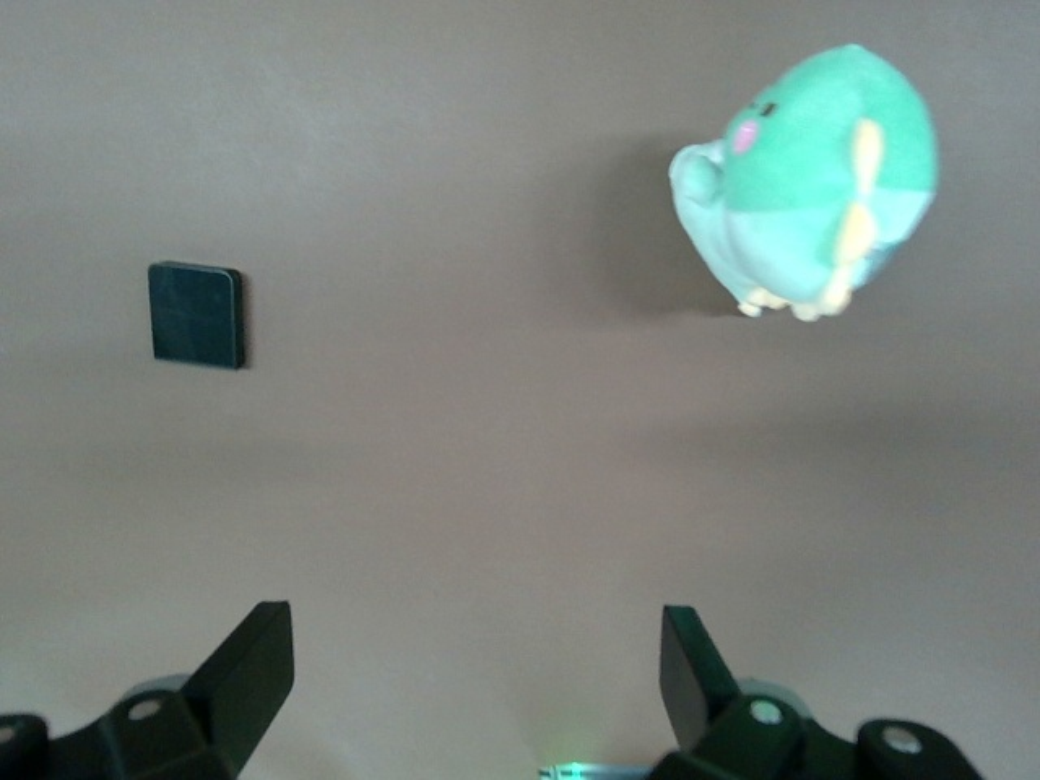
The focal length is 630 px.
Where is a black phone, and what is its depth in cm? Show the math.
Position in the image: (197, 317)
Edges: (197, 265), (197, 363)
Size in the image = 363 - 265 = 98 px
True size ~ 8.2 cm
Distance from the camera = focal length * true size / size in the image = 630 * 8.2 / 98 = 52.7 cm
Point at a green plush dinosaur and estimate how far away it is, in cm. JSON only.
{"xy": [813, 181], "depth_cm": 30.6}
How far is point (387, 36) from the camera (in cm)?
45.7
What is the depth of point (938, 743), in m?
0.095
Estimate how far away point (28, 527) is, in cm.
60.8
